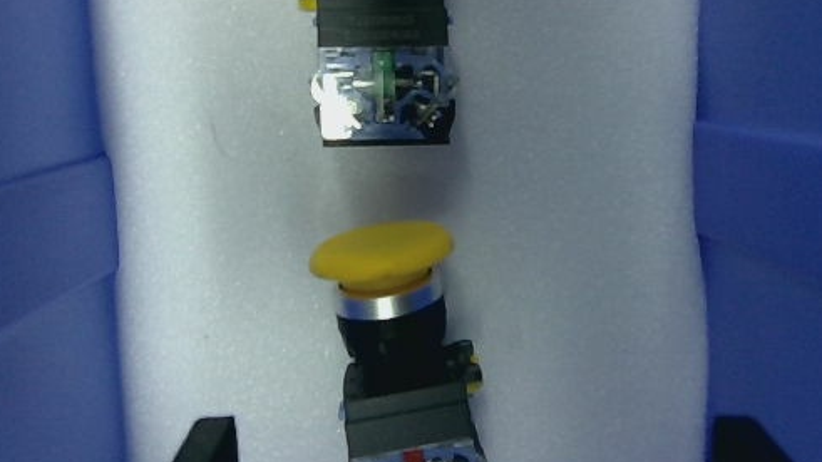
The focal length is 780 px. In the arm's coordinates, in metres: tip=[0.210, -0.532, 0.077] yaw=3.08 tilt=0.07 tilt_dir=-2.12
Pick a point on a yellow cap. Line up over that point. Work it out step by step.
Yellow cap: at (377, 260)
Going straight down, the gripper lands at: (462, 355)
Error right in the image ≈ -0.022 m
Error up in the image ≈ 0.029 m
Image right, in the arm's axes = (cos(yaw), sin(yaw)) = (cos(3.08), sin(3.08)) = (-0.998, 0.062)
Image up, in the arm's axes = (-sin(yaw), cos(yaw)) = (-0.062, -0.998)
Move = error right × image right + error up × image up = -0.022 × (-0.998, 0.062) + 0.029 × (-0.062, -0.998) = (0.020, -0.030) m
Target = tip + move = (0.210, -0.532) + (0.020, -0.030) = (0.230, -0.562) m
Distance to move = √(0.020² + (-0.030)²) = 0.036 m
Lined up already (within 0.02 m)? 0.036 ≥ 0.02, so no
